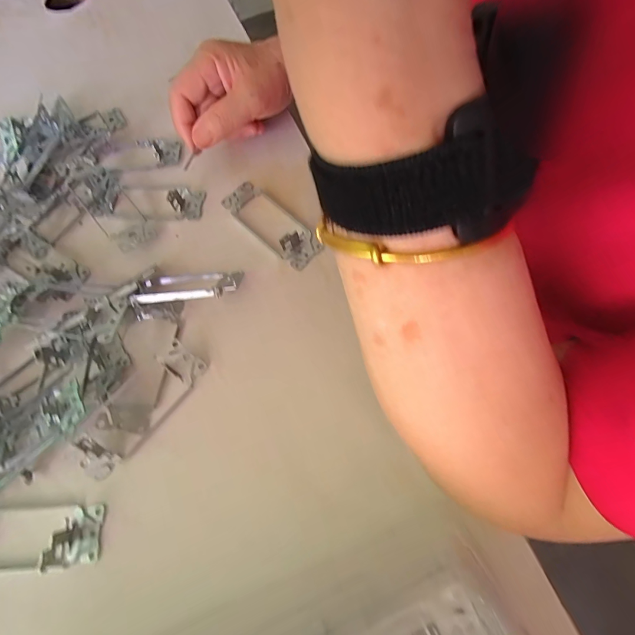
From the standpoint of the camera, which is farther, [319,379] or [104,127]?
[104,127]

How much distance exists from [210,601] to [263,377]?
0.455 feet

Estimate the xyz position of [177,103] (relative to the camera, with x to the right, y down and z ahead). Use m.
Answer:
(-0.120, -0.183, 0.309)

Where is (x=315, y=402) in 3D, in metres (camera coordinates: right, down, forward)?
(-0.002, 0.063, 0.275)

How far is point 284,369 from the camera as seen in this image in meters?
0.29

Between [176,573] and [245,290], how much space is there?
197 mm

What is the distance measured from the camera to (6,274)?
331mm

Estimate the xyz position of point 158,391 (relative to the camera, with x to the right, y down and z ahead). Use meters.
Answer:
(-0.121, 0.055, 0.284)

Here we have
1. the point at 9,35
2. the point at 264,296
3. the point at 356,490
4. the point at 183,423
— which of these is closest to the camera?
the point at 356,490

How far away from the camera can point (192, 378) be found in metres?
0.28

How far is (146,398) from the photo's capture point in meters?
0.28

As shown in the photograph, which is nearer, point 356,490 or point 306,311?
point 356,490

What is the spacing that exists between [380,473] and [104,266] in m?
0.28

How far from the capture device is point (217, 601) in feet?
0.74

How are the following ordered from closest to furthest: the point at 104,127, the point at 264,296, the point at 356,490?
the point at 356,490, the point at 264,296, the point at 104,127

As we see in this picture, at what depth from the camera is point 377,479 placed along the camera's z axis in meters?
0.25

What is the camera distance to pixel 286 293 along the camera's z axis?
0.30m

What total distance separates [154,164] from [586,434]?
0.40 metres

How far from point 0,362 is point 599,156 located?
1.395 feet

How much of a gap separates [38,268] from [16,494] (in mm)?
170

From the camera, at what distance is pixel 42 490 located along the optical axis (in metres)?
0.26

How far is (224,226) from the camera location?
12.97 inches

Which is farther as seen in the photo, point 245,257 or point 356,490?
point 245,257
